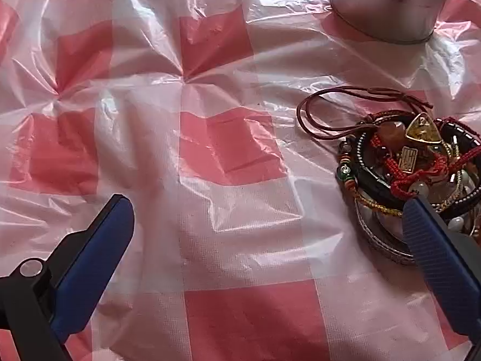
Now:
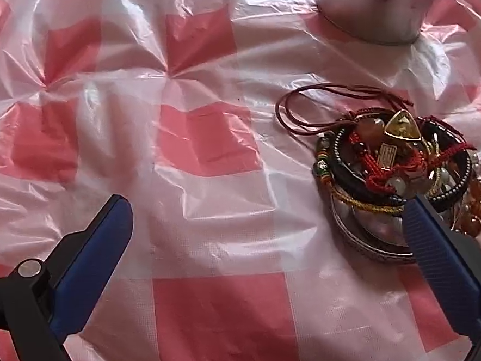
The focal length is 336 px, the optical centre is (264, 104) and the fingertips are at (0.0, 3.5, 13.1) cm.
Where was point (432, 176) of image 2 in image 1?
[453, 179]
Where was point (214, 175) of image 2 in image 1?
[239, 184]
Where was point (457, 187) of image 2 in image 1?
[477, 190]
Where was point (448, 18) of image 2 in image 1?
[460, 14]
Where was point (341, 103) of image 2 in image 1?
[360, 106]
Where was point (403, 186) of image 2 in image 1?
[426, 190]
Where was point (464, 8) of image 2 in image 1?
[475, 4]
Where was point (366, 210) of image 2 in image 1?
[391, 215]
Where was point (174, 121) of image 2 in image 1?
[195, 129]
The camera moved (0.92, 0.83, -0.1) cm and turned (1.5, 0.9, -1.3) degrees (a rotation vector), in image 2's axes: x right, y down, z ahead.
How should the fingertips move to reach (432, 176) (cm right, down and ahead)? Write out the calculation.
In image 1: (453, 179)
Lens distortion: too large to triangulate
Estimated depth ≈ 15.0 cm
Right of the camera ≈ 8.4 cm
Down from the camera ≈ 3.6 cm
From the fingertips = (right, down, depth) − fingertips = (8.4, 3.6, 15.0) − (0.0, 3.5, 13.1) = (8.4, 0.1, 1.9) cm
Between the fingers? no
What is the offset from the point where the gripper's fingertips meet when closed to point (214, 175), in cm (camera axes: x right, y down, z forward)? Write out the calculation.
In image 1: (239, 184)
Lens distortion: small
Corrected for the turn = (239, 184) rotated by (-1.5, -0.9, 1.3) degrees = (232, 193)
Parallax in x = 232 − 214 = 18 px
Pixels from centre = 232 − 264 = -32 px
Depth = (focal length × move right − pixels from centre × move ahead) ÷ parallax = (336 × 0.92 − (-32) × (-0.1)) ÷ 18 = (309.12 − 3.2) ÷ 18 = 305.92 ÷ 18 = 17.0 cm
Right of the camera = (x − centre x) × depth ÷ focal length = (214 − 264) × 17.0 ÷ 336 = -2.5 cm
Down from the camera = (y − centre y) × depth ÷ focal length = (175 − 104) × 17.0 ÷ 336 = 3.6 cm
From the fingertips = (right, down, depth) − fingertips = (-2.5, 3.6, 17.0) − (0.0, 3.5, 13.1) = (-2.5, 0.1, 3.9) cm
Between the fingers? no
